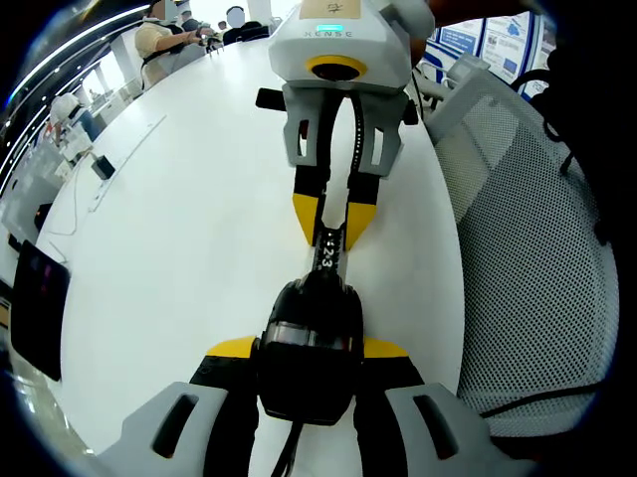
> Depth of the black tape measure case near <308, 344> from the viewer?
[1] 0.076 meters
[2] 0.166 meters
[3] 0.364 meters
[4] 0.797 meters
[1]
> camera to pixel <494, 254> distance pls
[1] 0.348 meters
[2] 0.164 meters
[2]
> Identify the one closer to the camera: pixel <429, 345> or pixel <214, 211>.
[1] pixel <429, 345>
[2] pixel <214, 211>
[1]
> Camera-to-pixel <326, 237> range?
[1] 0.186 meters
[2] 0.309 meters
[1]
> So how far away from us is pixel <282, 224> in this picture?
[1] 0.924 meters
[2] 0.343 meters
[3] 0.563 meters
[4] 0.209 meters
[4]
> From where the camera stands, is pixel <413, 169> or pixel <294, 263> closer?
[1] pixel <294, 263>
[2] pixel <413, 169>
[1]
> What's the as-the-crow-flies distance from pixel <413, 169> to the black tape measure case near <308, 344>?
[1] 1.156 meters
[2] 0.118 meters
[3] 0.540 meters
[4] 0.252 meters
[4]
